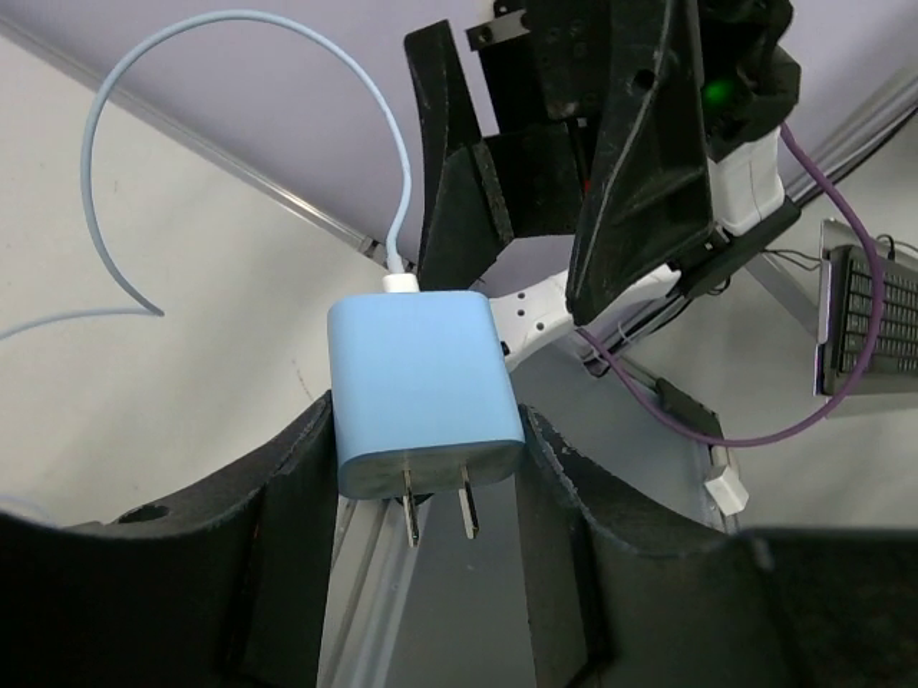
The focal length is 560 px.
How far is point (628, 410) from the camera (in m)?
0.853
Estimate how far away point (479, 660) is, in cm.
49.2
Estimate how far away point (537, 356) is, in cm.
80.8
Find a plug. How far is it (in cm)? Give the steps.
Position in the image: (428, 423)
Edge pixels: (335, 414), (515, 401)
Apparent size = sqrt((515 - 335)^2 + (414 - 401)^2) = 180 px
True size ≈ 4.0 cm
Distance = focal length * true size / apparent size = 560 * 4.0 / 180 = 12.4 cm
